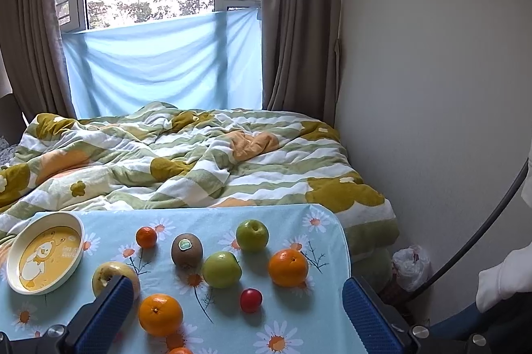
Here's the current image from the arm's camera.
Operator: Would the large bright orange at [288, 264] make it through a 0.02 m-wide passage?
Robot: no
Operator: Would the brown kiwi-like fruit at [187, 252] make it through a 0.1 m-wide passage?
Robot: yes
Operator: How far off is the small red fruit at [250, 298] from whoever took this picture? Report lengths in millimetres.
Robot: approx. 320 mm
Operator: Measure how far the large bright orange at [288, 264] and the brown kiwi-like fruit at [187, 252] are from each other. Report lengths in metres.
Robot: approx. 0.149 m
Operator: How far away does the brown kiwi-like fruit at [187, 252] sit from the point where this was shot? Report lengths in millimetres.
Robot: approx. 365 mm
